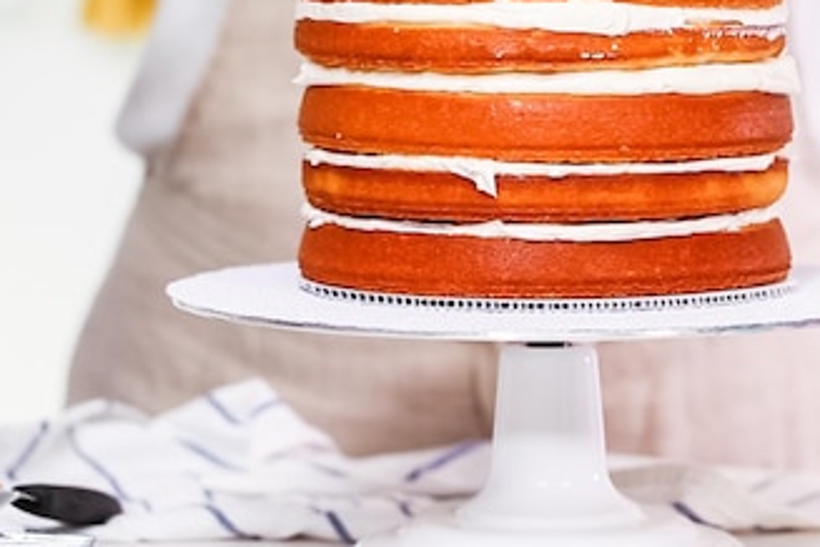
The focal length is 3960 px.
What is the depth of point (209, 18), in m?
2.230
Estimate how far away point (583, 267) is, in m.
1.598
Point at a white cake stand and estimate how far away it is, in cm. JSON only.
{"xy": [545, 437], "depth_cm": 167.1}
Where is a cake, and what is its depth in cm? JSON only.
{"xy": [540, 63], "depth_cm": 158.9}
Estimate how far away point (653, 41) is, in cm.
159.7
